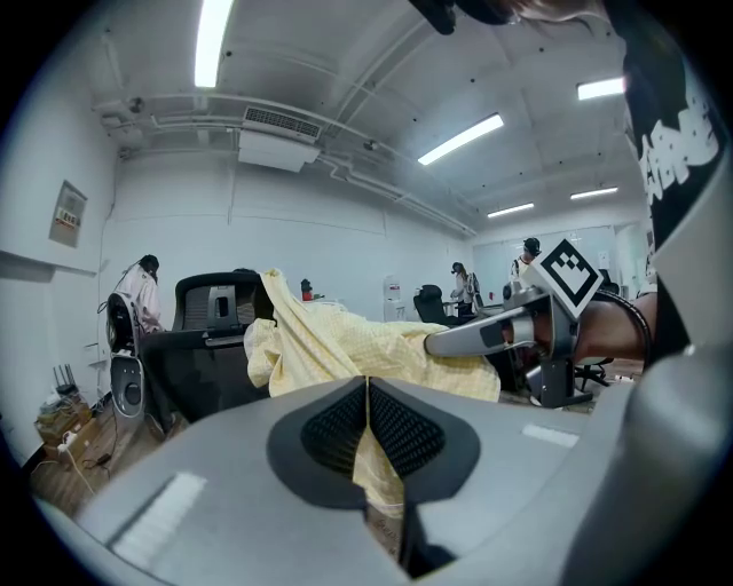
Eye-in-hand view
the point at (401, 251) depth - 3.57 meters
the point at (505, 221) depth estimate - 4.25 meters
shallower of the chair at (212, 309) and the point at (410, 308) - the chair at (212, 309)
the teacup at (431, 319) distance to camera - not found
